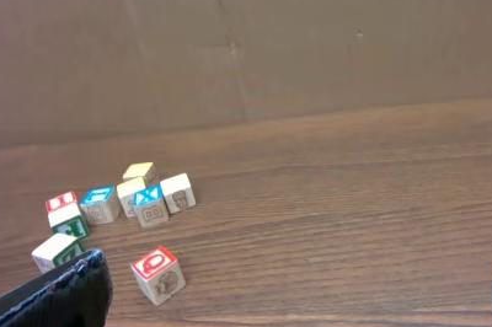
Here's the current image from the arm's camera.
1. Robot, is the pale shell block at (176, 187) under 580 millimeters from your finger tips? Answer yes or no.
Yes
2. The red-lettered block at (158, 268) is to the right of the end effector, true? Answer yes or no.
No
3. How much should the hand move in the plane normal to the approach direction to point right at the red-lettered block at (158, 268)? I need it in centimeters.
12.0 left, 17.6 down
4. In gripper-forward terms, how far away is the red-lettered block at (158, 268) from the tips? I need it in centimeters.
18.0
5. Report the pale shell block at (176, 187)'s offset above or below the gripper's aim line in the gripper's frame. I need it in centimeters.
17.7 down
